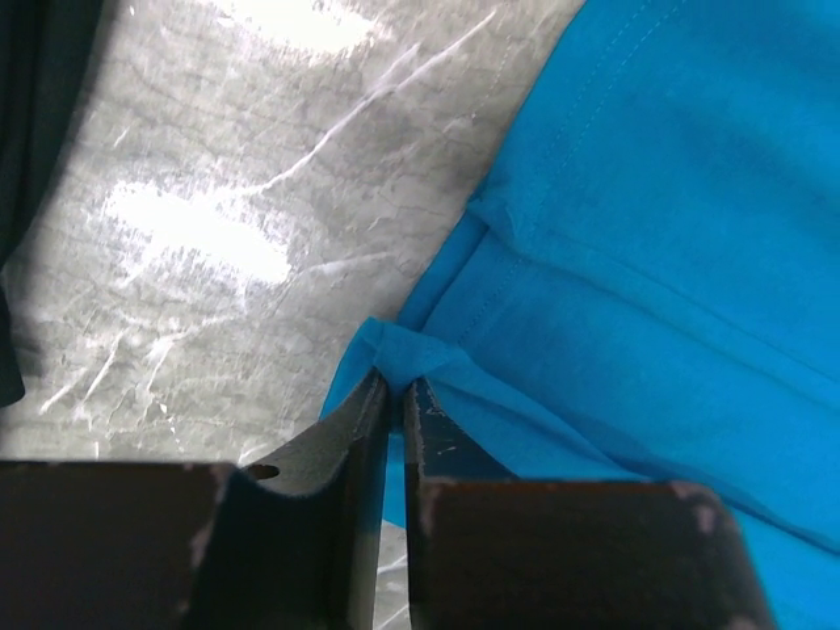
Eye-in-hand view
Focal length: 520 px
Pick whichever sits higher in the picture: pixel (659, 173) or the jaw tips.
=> pixel (659, 173)
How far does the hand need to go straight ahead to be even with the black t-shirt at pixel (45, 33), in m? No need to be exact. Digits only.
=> 0.04
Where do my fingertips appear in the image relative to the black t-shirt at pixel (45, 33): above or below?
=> below
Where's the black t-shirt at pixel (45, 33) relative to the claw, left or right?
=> left
